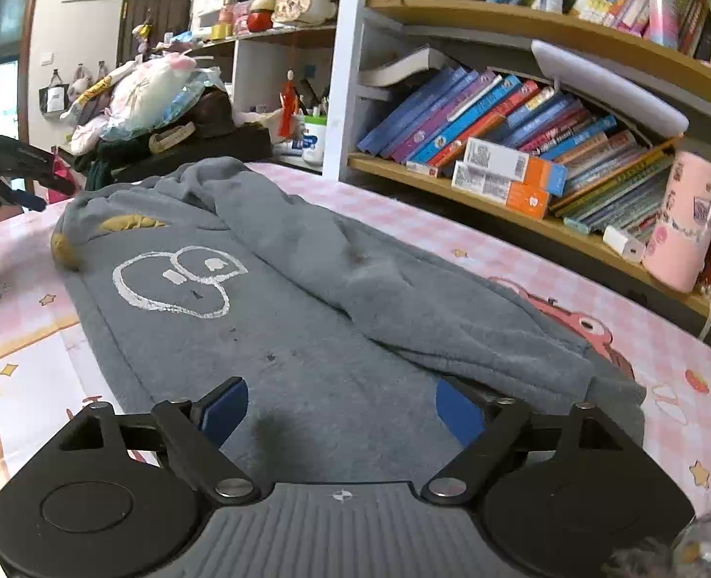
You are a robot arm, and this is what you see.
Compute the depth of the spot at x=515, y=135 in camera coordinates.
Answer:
47.0 centimetres
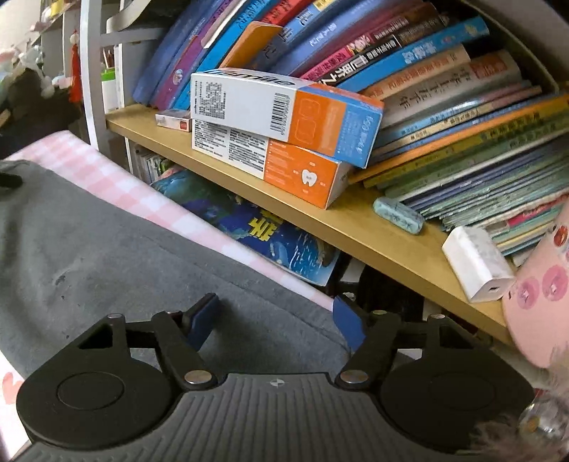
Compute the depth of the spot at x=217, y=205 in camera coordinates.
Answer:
30.8 centimetres
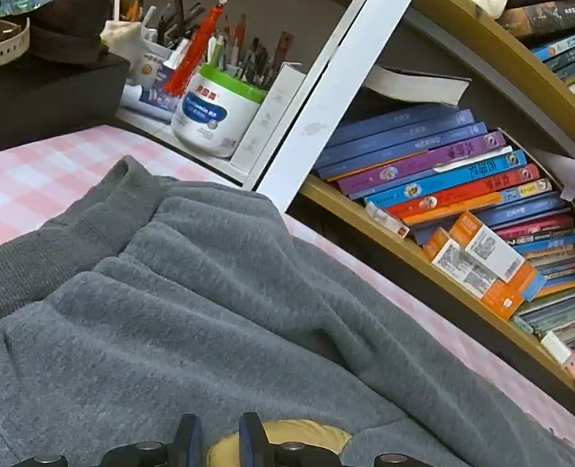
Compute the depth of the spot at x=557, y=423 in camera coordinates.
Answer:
47.8 centimetres
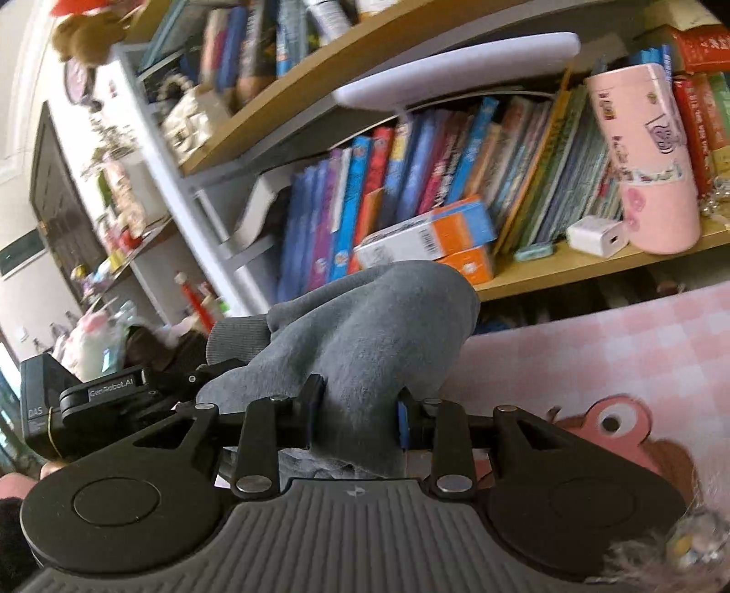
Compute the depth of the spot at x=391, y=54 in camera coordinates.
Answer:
31.1 centimetres
